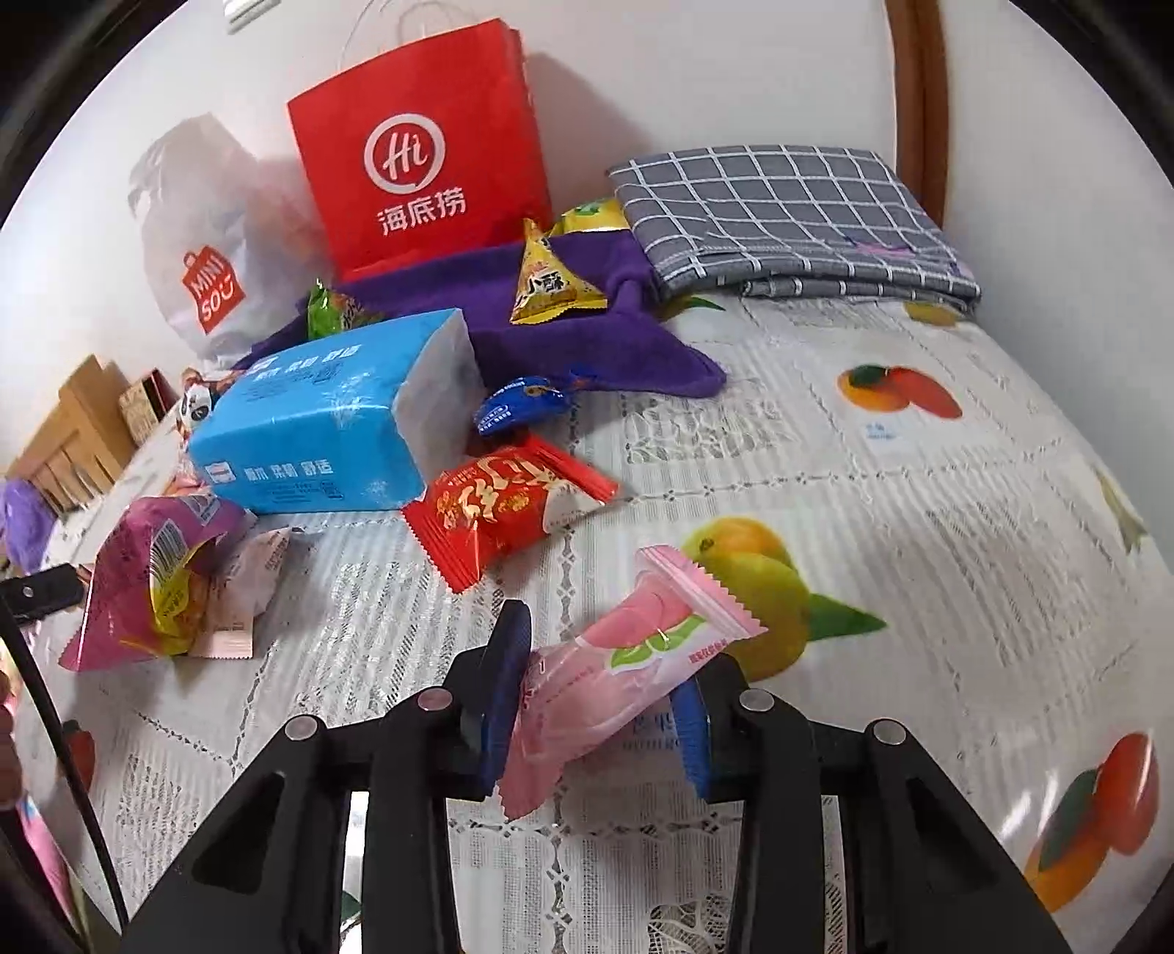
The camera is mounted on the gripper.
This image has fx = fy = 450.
Suppose someone insists the blue tissue pack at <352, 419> is not farther from the camera than the pink snack packet at <588, 687>. Are they right or wrong?
wrong

Seen through the back of a slide of this image, which side holds the blue tissue pack, left or right?
right

Moving from the pink snack packet at <588, 687> to the blue tissue pack, does the horizontal pixel coordinate increase?
no

Looking from the bottom of the picture upward, is the blue tissue pack seen later than the pink snack packet at <588, 687>?
yes

